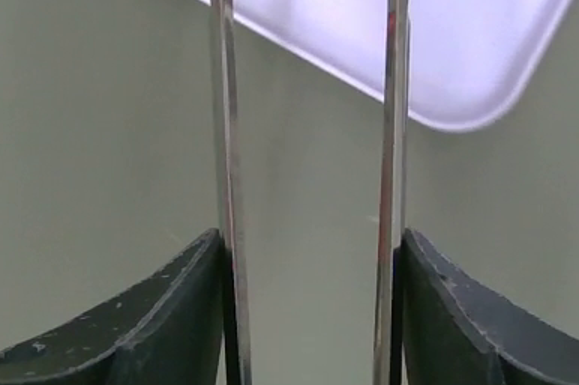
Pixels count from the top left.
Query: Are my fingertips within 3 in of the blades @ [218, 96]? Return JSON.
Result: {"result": false}
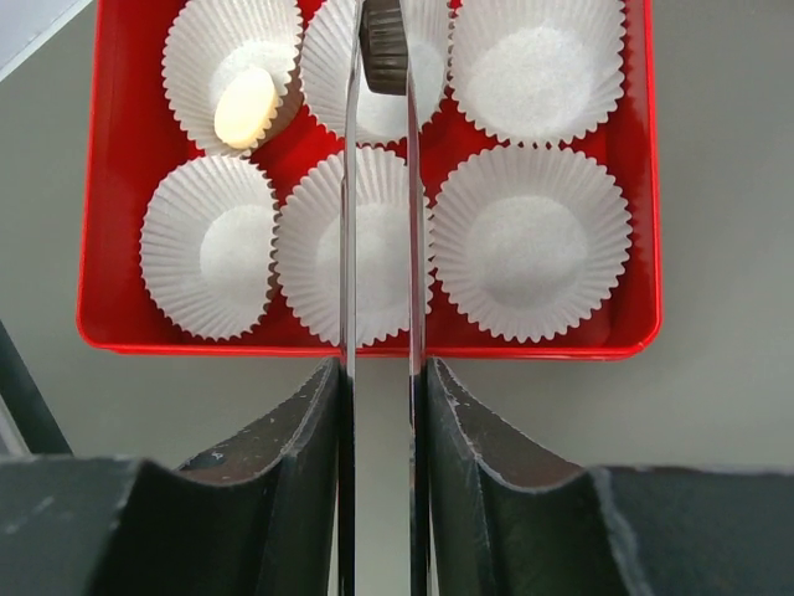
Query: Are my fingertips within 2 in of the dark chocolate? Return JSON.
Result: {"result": false}
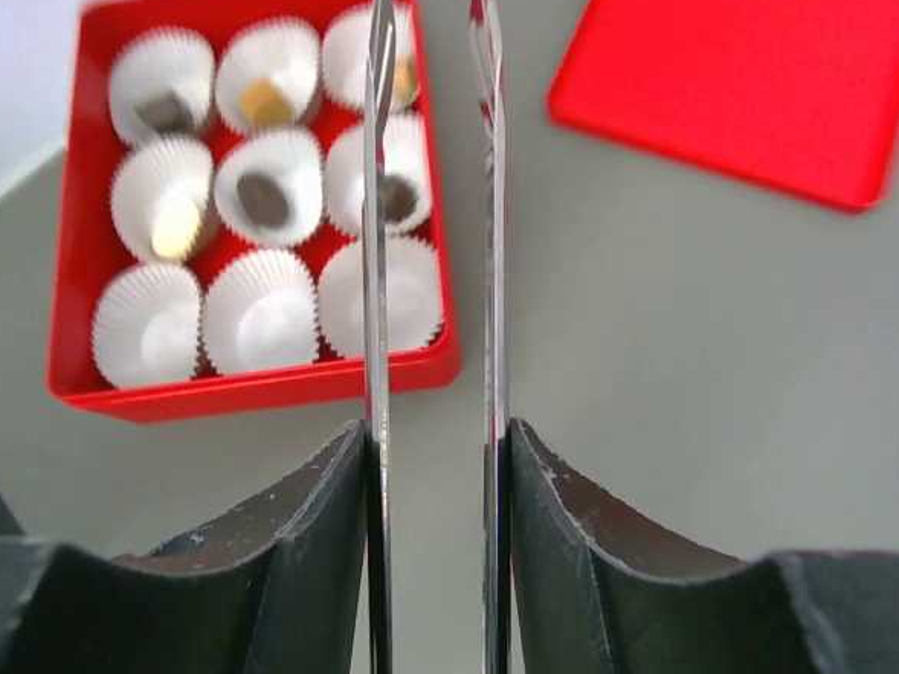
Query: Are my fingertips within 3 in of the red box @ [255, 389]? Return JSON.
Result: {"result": false}
